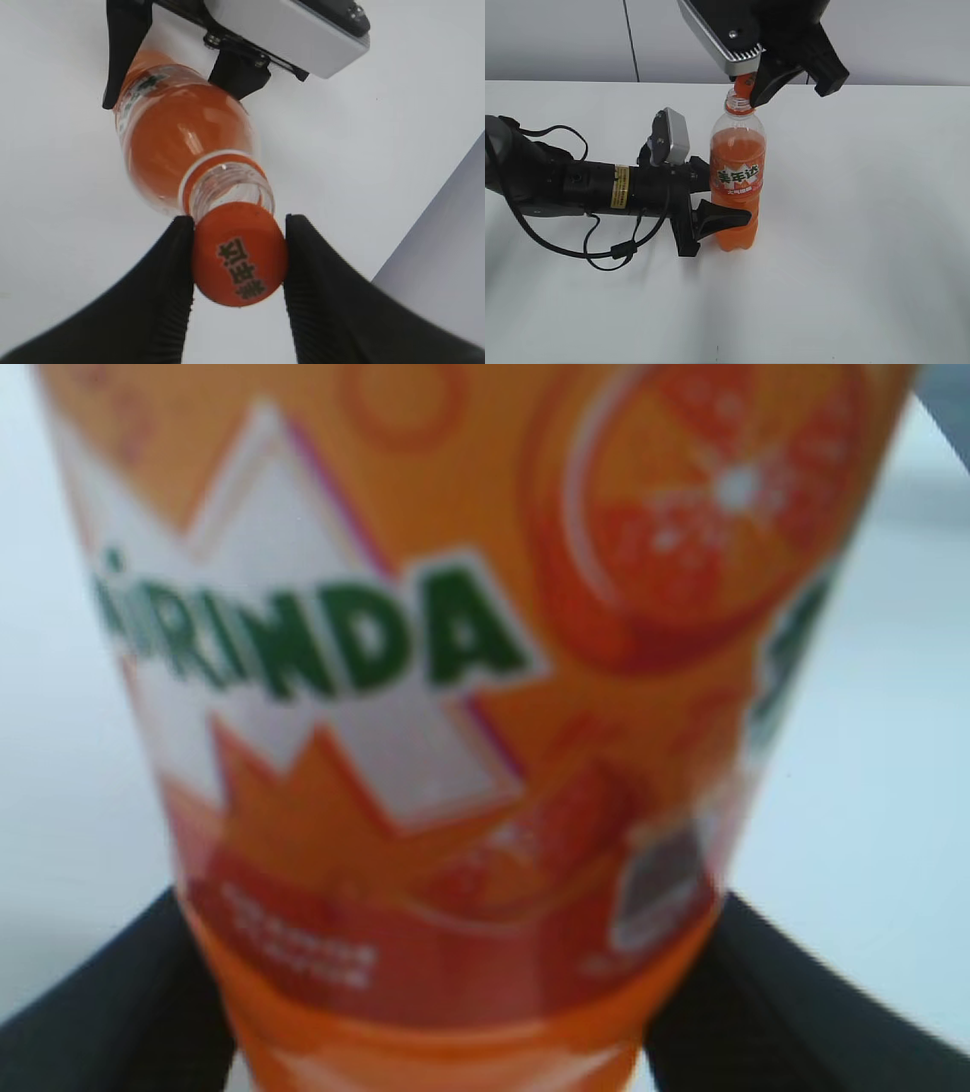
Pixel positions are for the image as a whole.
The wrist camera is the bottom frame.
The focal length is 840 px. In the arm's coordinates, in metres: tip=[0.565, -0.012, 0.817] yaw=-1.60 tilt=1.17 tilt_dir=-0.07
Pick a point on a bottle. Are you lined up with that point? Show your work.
Bottle: at (439, 1024)
Going straight down, the gripper lands at: (408, 1077)
Gap right in the picture ≈ -0.004 m
Gap up in the picture ≈ -0.033 m (as if seen from straight overhead; perspective puts the point's pixel above the landing spot)
Picture right, in the arm's axes = (cos(yaw), sin(yaw)) = (cos(-1.60), sin(-1.60)) = (-0.029, -1.000)
Picture up, in the arm's axes = (-sin(yaw), cos(yaw)) = (1.000, -0.029)
Move = gap right · picture right + gap up · picture up = -0.004 · (-0.029, -1.000) + (-0.033) · (1.000, -0.029) = (-0.033, 0.005) m
New position = tip + move = (0.565, -0.012) + (-0.033, 0.005) = (0.532, -0.007) m
Length of the move = √((-0.033)² + 0.005²) = 0.033 m
Lined up (within 0.02 m)? 0.033 ≥ 0.02, so no
